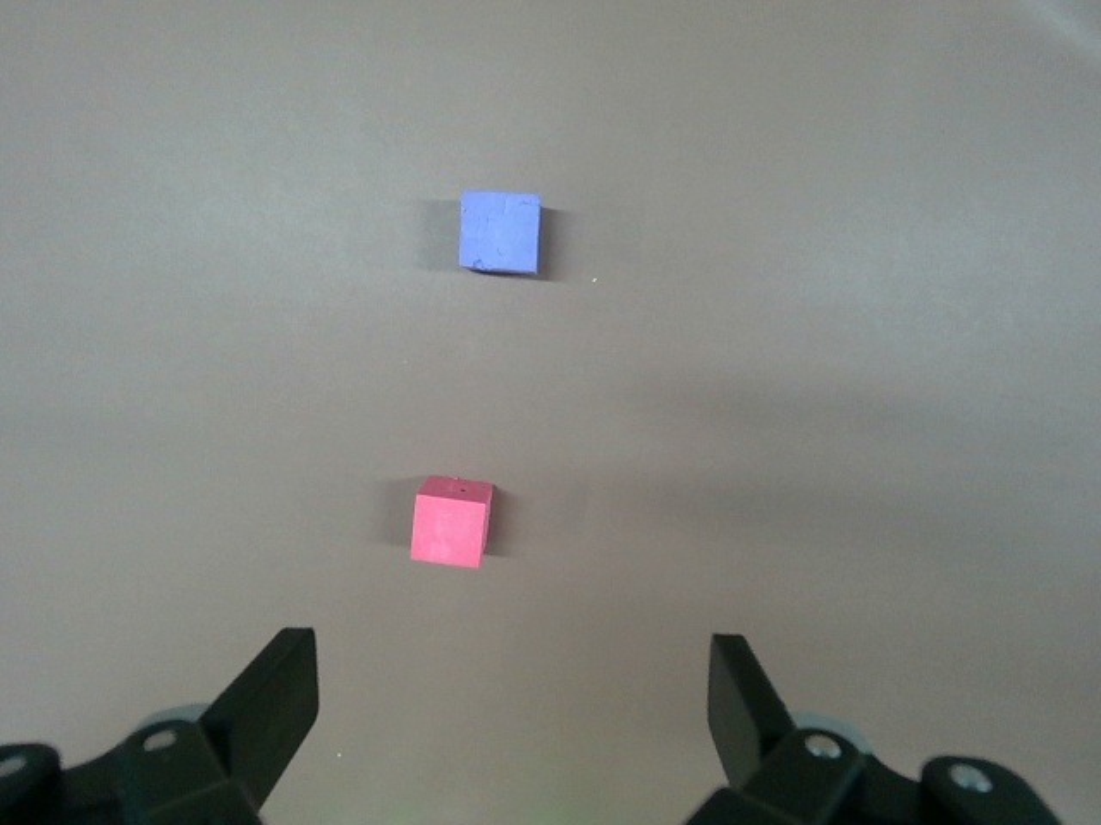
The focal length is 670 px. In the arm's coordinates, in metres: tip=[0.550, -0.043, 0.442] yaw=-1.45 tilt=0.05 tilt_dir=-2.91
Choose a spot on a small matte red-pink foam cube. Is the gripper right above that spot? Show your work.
Small matte red-pink foam cube: pixel (453, 506)
Spot straight below the gripper: (542, 421)
Error right in the image: about -0.075 m
Error up in the image: about -0.063 m
Image right, in the arm's axes = (cos(yaw), sin(yaw)) = (cos(-1.45), sin(-1.45)) = (0.121, -0.993)
Image up, in the arm's axes = (-sin(yaw), cos(yaw)) = (0.993, 0.121)
Move = error right * image right + error up * image up = -0.075 * (0.121, -0.993) + (-0.063) * (0.993, 0.121) = (-0.072, 0.067) m
Goal = tip + move = (0.550, -0.043) + (-0.072, 0.067) = (0.478, 0.024) m
Distance to move = sqrt((-0.072)^2 + 0.067^2) = 0.098 m
Lined up (within 0.02 m)? 0.098 >= 0.02, so no
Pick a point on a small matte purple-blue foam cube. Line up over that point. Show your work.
Small matte purple-blue foam cube: pixel (499, 222)
Spot straight below the gripper: (542, 421)
Error right in the image: about -0.028 m
Error up in the image: about 0.167 m
Image right, in the arm's axes = (cos(yaw), sin(yaw)) = (cos(-1.45), sin(-1.45)) = (0.121, -0.993)
Image up, in the arm's axes = (-sin(yaw), cos(yaw)) = (0.993, 0.121)
Move = error right * image right + error up * image up = -0.028 * (0.121, -0.993) + 0.167 * (0.993, 0.121) = (0.162, 0.048) m
Goal = tip + move = (0.550, -0.043) + (0.162, 0.048) = (0.712, 0.005) m
Distance to move = sqrt(0.162^2 + 0.048^2) = 0.169 m
Lined up before moving (within 0.02 m)? 0.169 >= 0.02, so no
